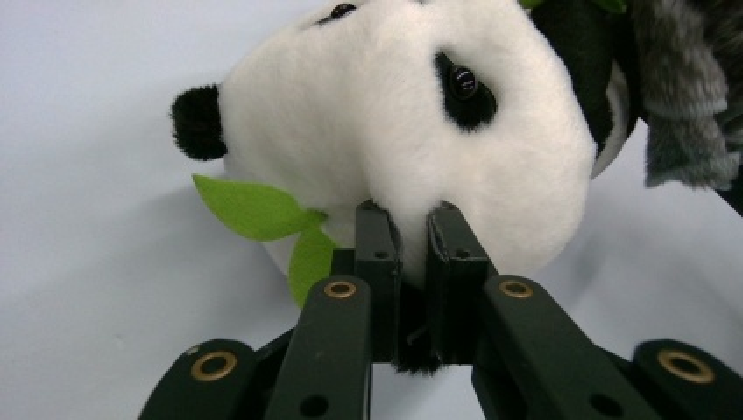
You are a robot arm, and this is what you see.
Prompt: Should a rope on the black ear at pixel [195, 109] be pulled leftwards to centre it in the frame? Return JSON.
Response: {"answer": "no"}

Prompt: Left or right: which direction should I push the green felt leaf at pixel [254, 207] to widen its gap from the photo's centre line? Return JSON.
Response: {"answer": "left"}

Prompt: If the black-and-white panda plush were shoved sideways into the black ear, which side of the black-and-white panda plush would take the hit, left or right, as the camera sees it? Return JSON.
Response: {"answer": "left"}

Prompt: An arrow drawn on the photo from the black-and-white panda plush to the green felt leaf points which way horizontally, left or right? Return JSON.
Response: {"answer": "left"}

